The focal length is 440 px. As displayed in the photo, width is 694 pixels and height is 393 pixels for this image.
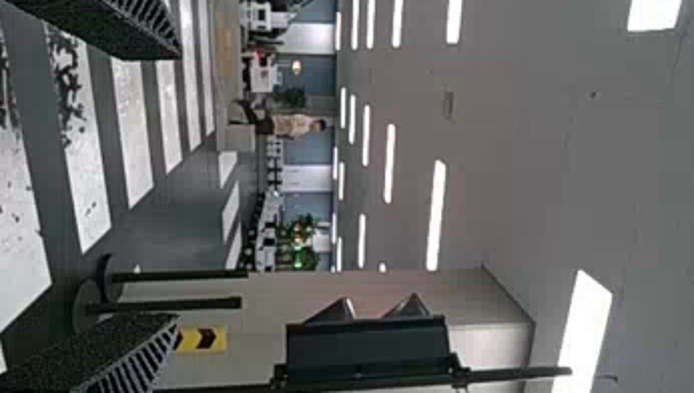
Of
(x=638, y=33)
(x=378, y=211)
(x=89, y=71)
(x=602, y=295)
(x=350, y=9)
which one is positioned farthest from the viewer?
(x=350, y=9)

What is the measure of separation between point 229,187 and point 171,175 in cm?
353.0

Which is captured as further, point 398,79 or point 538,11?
point 398,79

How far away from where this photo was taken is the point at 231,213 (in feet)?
25.933

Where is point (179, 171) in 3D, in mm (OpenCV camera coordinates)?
(-1734, -260, 4481)

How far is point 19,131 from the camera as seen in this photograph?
6.201 feet

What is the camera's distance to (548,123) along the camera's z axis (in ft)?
8.372

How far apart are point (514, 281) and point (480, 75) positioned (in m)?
1.640

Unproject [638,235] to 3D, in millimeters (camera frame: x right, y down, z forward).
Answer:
(1275, 171, 1897)

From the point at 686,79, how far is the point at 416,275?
213.5 cm

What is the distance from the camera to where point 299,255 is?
1124.8cm

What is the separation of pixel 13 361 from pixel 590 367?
2.703 meters

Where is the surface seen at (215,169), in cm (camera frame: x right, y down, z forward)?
(-195.3, -40.4, 644.6)

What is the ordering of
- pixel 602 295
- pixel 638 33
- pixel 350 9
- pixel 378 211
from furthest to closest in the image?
pixel 350 9, pixel 378 211, pixel 602 295, pixel 638 33

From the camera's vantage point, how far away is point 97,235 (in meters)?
2.639

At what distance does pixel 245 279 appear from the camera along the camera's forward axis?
3.244 m

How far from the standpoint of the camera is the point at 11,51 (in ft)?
5.985

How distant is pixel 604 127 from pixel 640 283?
0.744 metres

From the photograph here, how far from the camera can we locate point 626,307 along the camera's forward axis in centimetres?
197.7

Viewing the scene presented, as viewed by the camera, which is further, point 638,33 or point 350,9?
point 350,9

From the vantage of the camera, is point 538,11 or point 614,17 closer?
point 614,17

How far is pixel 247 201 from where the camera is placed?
34.121 feet

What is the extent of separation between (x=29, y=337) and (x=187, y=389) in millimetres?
838
